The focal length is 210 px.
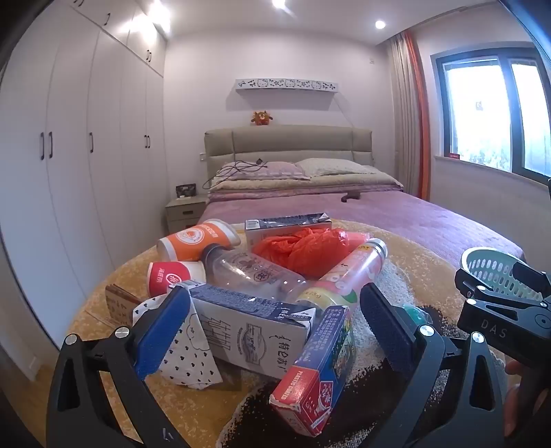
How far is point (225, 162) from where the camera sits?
202.7cm

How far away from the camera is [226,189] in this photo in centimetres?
156.5

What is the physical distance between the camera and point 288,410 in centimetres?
8.2

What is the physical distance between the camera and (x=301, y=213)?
1188 millimetres

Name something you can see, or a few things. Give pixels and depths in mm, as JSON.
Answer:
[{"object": "milk carton", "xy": [255, 327], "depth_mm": 146}, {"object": "red-blue box", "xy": [317, 365], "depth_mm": 106}]

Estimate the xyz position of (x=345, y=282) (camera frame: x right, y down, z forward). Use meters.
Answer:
(0.070, 0.053, 0.199)

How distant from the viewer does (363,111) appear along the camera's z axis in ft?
7.35

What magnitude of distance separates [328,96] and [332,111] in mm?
202

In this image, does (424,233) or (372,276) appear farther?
(424,233)

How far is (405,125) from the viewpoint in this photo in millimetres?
2020

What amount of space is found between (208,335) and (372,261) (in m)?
0.20

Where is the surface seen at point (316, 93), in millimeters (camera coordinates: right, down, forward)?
(482, -1597, 2111)

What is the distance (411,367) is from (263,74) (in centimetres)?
262.6

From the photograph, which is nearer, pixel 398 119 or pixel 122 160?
pixel 122 160

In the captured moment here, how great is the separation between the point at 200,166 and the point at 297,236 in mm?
2242

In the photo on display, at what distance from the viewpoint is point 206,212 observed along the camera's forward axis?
4.437ft

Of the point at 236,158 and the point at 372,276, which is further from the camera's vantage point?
the point at 236,158

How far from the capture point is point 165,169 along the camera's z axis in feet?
6.92
